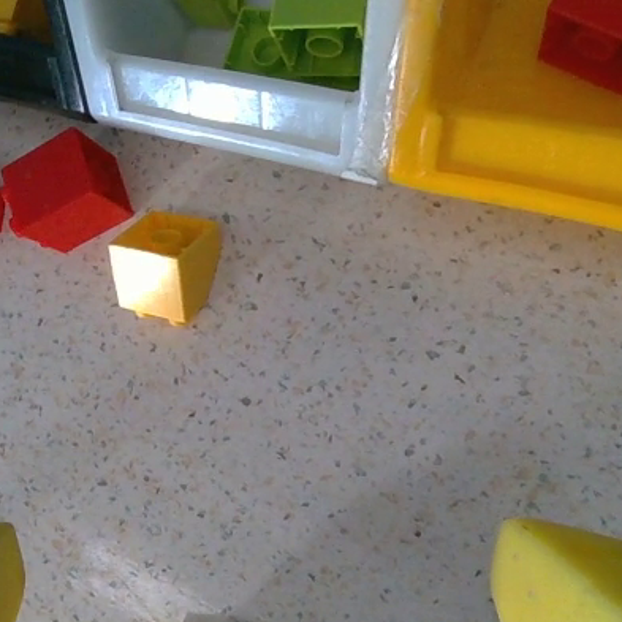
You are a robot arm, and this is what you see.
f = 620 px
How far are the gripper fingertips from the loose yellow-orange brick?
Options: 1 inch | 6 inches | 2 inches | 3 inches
6 inches
